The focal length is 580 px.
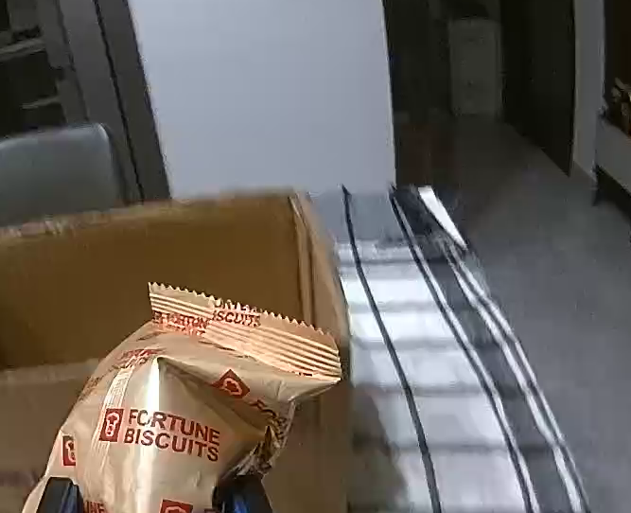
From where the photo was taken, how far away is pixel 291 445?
23.5 centimetres

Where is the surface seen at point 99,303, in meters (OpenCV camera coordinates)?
(-0.137, 0.029, 0.353)

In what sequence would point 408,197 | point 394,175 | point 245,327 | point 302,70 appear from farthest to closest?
point 394,175, point 302,70, point 408,197, point 245,327

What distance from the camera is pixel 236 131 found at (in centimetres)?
144.3

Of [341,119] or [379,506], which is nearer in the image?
[379,506]

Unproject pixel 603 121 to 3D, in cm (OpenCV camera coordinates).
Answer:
(122.5, -57.6, 218.4)

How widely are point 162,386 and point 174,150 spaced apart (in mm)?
1419

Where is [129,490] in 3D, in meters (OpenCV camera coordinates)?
(-0.033, 0.043, 0.096)

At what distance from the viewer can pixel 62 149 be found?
729 millimetres

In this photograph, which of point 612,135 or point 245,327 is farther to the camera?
point 612,135

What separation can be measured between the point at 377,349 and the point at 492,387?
9.6 centimetres

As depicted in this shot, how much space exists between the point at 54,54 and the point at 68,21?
13.7 cm

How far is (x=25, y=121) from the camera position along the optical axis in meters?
3.195

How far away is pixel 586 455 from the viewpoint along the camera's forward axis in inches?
49.03

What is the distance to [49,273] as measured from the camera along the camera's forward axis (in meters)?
0.337

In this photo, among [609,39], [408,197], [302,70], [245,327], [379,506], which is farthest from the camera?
[609,39]

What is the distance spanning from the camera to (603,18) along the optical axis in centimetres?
208.1

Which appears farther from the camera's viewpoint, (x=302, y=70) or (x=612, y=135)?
(x=612, y=135)

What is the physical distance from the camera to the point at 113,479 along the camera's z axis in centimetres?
9.9

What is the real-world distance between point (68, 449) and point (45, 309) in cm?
27.2

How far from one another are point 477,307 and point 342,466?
0.278 m

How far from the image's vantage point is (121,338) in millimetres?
368

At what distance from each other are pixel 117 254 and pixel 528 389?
297 mm
